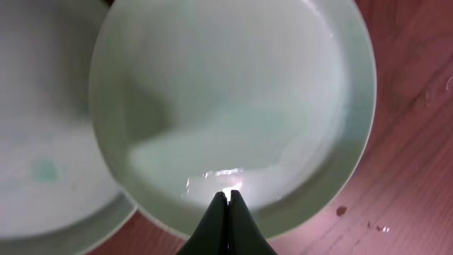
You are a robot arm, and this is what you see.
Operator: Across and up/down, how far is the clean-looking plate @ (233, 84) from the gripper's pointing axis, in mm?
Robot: Right 6 millimetres; up 31 millimetres
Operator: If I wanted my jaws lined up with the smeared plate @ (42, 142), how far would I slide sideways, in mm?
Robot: Left 121 millimetres
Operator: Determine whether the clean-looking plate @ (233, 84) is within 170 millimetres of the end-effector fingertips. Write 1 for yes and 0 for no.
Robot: 1
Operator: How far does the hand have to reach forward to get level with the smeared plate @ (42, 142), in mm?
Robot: About 60 millimetres
